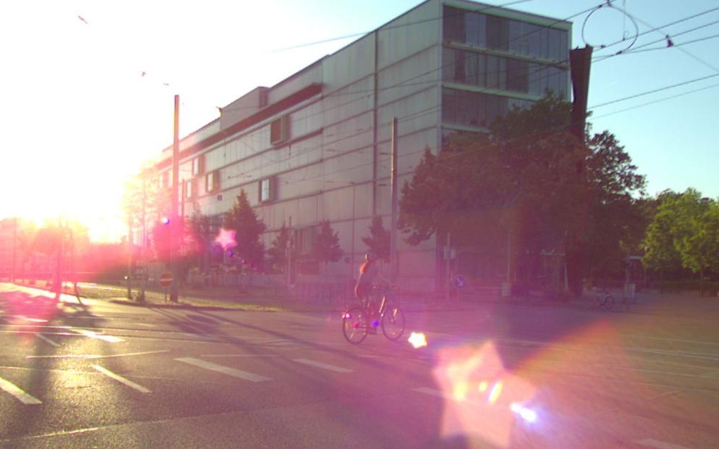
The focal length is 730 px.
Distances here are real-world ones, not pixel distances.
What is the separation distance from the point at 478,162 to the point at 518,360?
5077 centimetres

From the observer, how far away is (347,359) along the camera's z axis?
1156 centimetres

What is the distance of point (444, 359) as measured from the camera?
38.7 feet

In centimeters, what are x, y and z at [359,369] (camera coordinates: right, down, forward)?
(-1, 207, 1067)

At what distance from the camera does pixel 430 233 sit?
183ft

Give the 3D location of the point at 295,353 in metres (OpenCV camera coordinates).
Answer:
(-1.11, 2.16, 12.40)

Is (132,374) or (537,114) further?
(537,114)

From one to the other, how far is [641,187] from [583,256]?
10.3 metres

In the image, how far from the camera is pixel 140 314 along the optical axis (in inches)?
931

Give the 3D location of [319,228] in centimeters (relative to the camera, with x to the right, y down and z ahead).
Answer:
(-407, 43, 7235)

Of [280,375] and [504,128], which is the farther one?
[504,128]

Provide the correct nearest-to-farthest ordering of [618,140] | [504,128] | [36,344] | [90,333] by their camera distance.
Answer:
[36,344] < [90,333] < [618,140] < [504,128]

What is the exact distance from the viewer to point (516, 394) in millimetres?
8667

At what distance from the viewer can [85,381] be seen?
9.20 m

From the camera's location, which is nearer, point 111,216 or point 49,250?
point 111,216

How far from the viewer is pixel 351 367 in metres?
10.8

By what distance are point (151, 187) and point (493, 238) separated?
37.3 metres

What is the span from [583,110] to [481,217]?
11169mm

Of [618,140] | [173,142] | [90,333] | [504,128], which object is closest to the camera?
[90,333]

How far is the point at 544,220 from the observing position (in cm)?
4711

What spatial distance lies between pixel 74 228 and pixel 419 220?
2369 centimetres

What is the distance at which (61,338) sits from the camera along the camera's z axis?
572 inches

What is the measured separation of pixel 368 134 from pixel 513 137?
20068 mm
